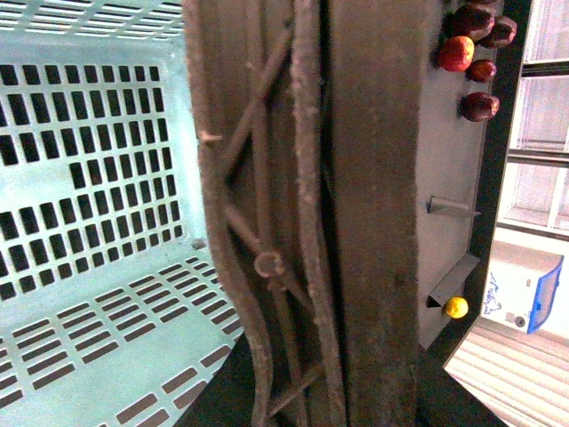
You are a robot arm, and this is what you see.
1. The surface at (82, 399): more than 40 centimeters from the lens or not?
no
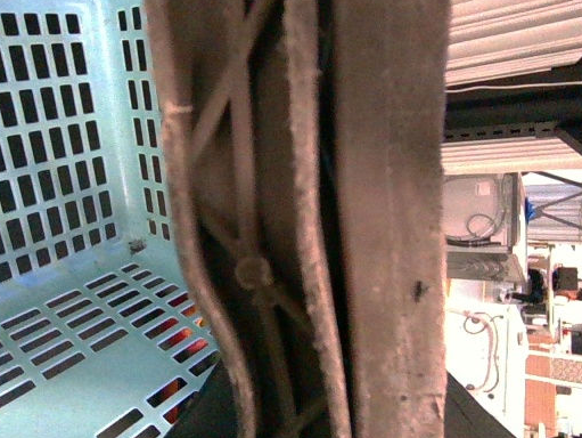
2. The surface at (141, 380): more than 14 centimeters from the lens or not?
yes
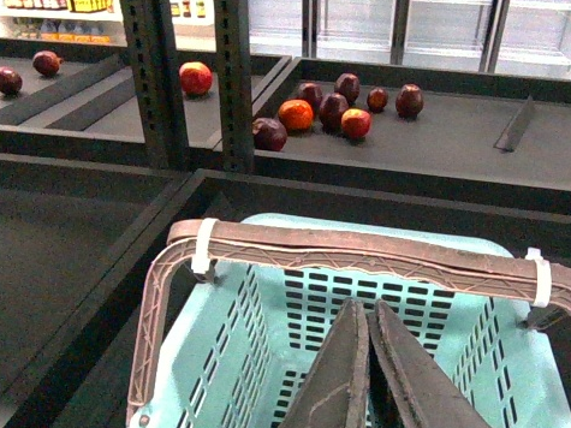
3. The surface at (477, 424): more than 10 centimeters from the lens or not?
no
